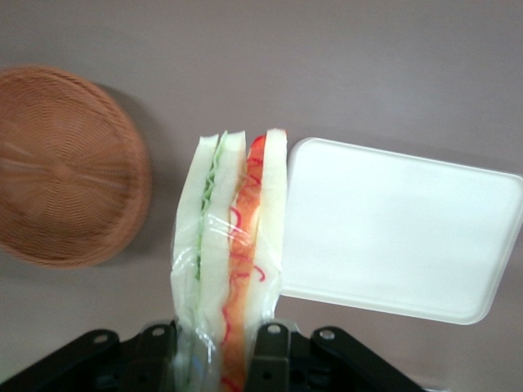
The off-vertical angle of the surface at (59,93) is 32 deg.
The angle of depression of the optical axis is 78 deg.
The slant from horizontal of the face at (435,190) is 1 deg.
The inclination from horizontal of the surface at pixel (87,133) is 3 deg.
